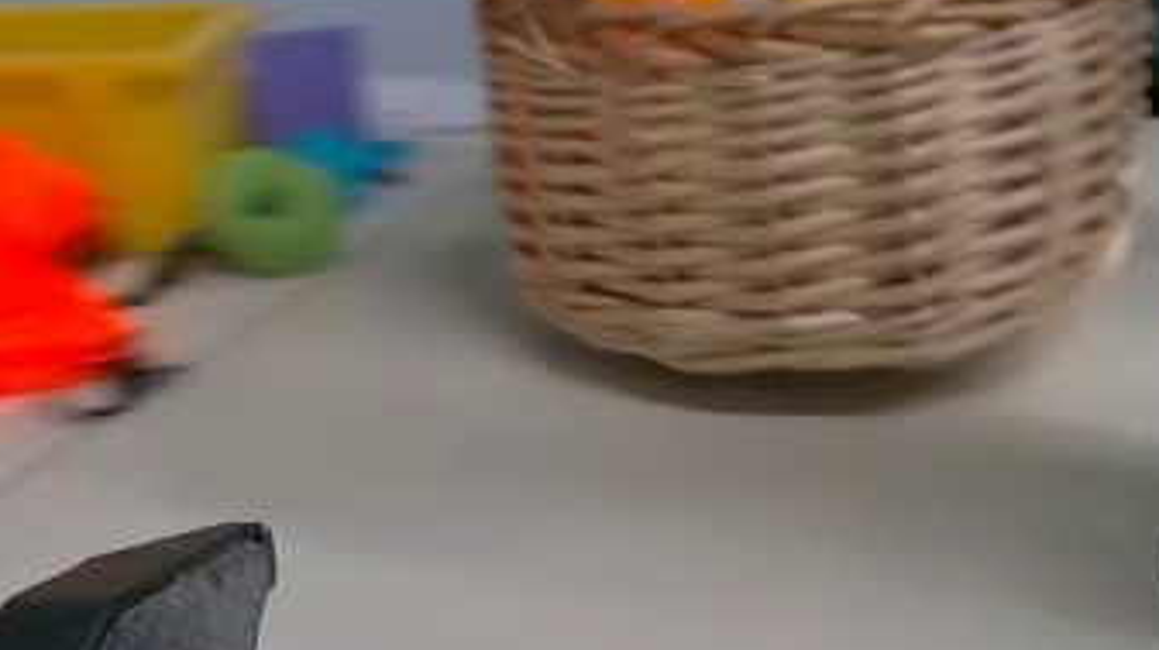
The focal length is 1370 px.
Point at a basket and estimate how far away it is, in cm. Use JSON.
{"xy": [765, 180], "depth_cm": 35.1}
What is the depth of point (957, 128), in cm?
34.6
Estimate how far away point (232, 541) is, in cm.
9.6
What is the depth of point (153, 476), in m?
0.36
